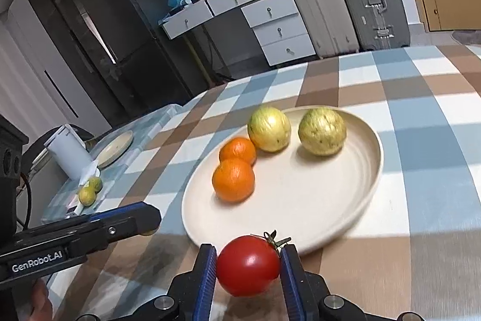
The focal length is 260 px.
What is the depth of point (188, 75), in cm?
202.8
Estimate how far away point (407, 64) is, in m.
0.324
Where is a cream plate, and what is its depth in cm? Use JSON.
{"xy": [309, 197], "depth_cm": 22.6}
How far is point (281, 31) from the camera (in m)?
1.496
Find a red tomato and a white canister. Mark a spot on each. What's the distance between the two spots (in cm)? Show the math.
Red tomato: pixel (247, 264), depth ≈ 11.5 cm
White canister: pixel (65, 145), depth ≈ 92.0 cm
Gap across the image ≈ 81.5 cm
Depth gap = 92.0 − 11.5 = 80.5 cm
Distance = √(gap across the image² + depth gap²) = √(81.5² + 80.5²) = 114.6 cm
